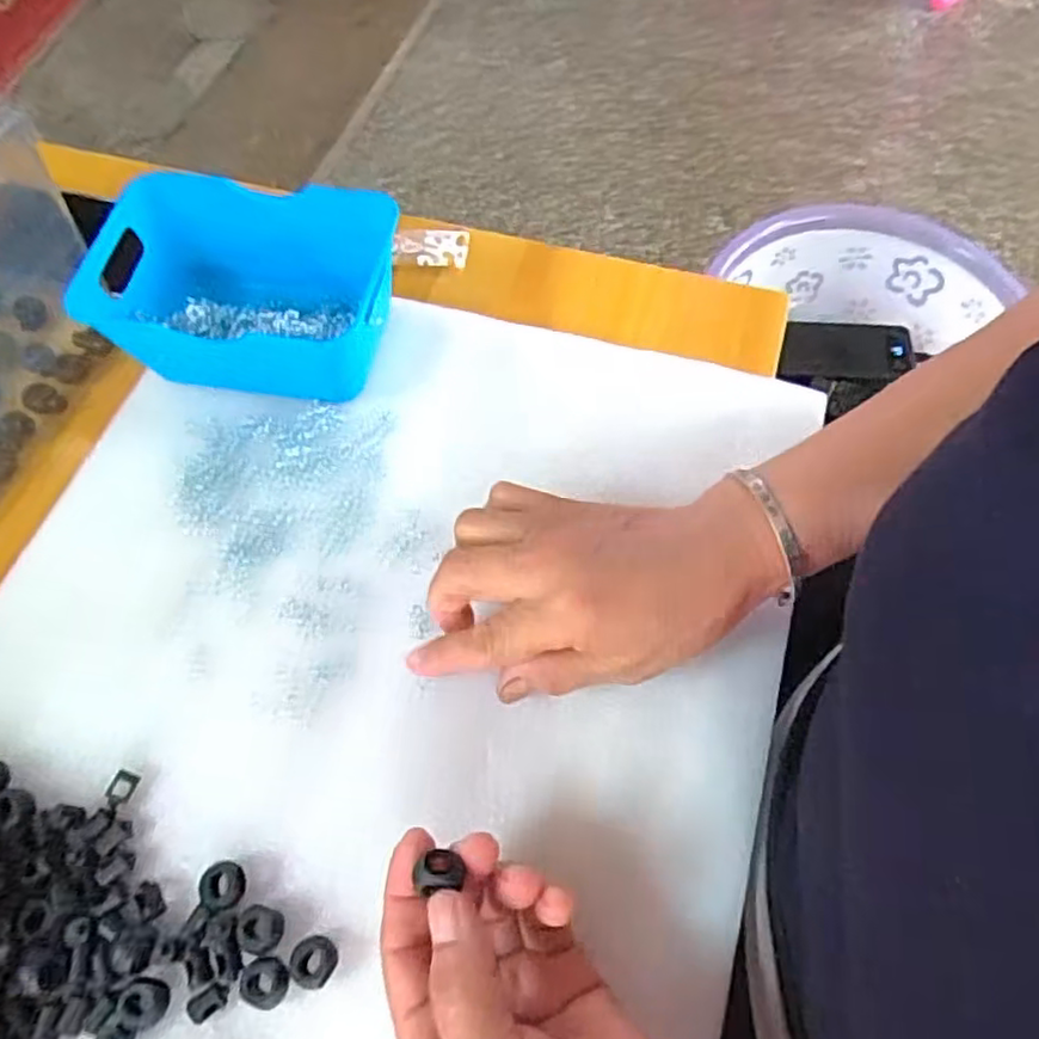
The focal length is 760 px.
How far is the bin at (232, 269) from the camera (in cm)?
41.4
